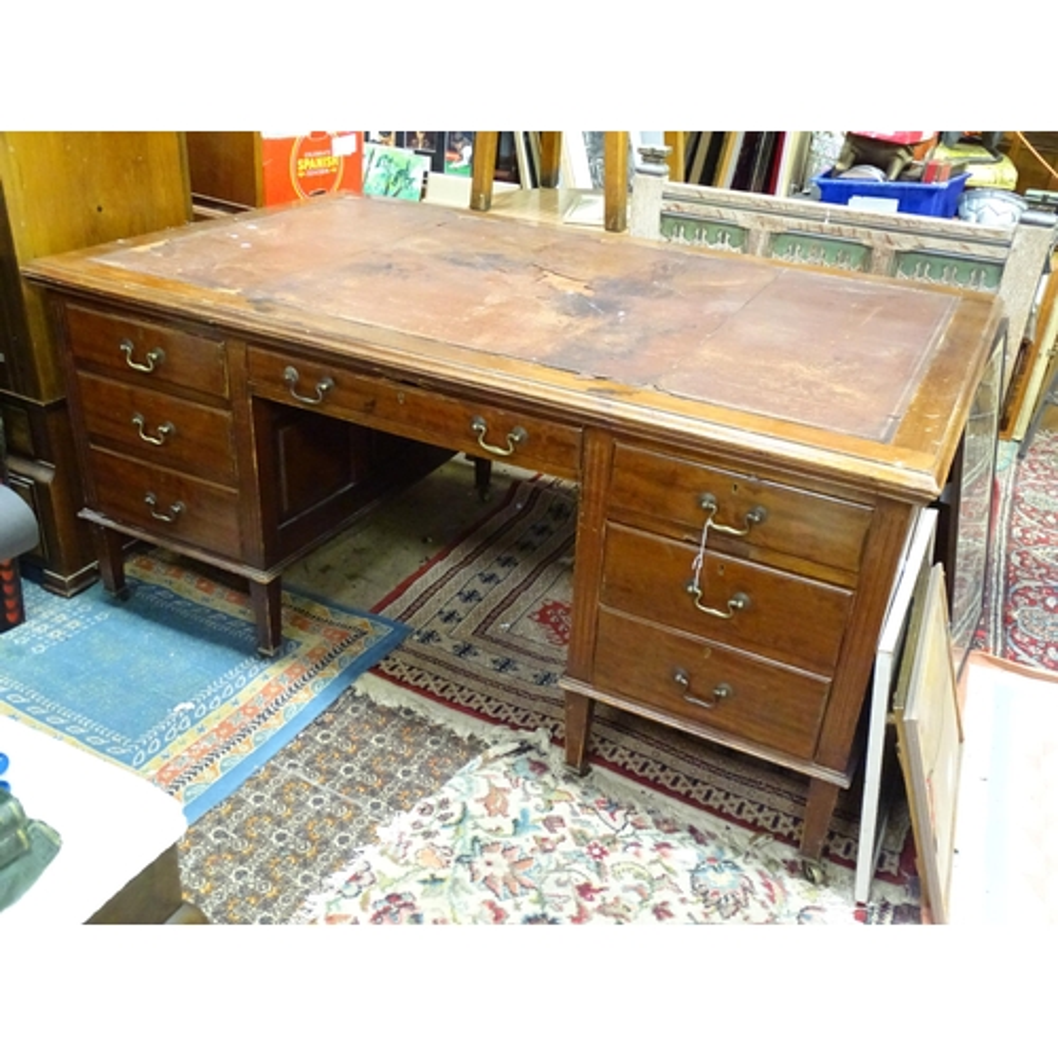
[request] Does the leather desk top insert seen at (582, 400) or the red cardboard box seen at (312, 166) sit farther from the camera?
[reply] red cardboard box
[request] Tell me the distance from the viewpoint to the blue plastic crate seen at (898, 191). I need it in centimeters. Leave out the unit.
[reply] 407.6
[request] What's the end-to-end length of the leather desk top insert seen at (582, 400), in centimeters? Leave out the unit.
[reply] 171.7
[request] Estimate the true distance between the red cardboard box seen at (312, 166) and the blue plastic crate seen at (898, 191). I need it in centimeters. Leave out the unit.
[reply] 157.2
